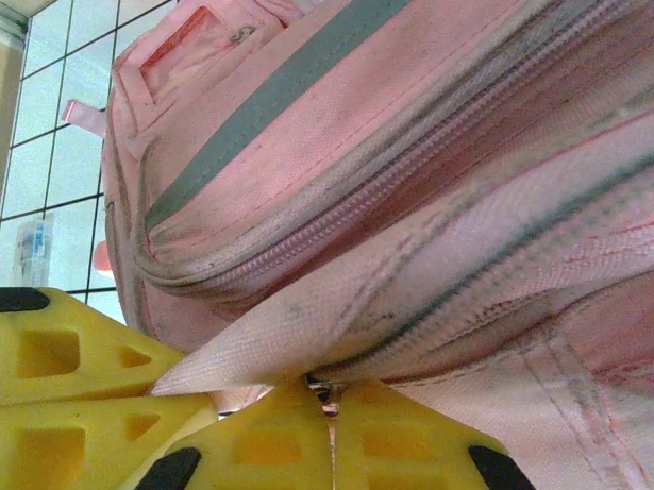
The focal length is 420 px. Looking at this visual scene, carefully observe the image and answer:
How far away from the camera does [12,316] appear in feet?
0.27

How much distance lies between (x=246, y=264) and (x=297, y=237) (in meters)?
0.01

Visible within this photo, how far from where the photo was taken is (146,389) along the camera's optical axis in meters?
0.08

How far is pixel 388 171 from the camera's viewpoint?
0.307 ft

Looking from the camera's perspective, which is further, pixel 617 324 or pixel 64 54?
pixel 64 54

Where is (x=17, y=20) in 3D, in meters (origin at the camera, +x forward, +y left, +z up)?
(0.631, 0.470, 0.341)

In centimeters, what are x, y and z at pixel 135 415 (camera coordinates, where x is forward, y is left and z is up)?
(7.9, 3.7, -3.3)

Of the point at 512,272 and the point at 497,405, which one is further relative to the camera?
the point at 497,405

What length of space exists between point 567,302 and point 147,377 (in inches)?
3.44

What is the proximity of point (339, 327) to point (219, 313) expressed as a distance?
2.06 inches

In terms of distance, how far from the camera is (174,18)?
1.002 feet

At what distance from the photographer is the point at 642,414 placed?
0.08 metres

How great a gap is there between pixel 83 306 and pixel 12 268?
1.672 ft

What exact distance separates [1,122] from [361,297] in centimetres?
70.4

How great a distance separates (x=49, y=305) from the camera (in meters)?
0.09

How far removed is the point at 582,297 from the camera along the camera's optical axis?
0.281 feet

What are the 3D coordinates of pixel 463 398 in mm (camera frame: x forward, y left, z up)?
(96, -31, -35)

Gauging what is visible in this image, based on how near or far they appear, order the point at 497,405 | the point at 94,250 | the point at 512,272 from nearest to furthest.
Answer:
the point at 512,272 → the point at 497,405 → the point at 94,250

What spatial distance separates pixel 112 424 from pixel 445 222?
70mm

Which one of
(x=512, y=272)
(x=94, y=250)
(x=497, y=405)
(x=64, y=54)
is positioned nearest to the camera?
(x=512, y=272)

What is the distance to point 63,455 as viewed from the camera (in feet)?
0.24

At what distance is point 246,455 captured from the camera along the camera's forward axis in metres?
0.07

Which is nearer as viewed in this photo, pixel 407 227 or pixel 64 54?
pixel 407 227
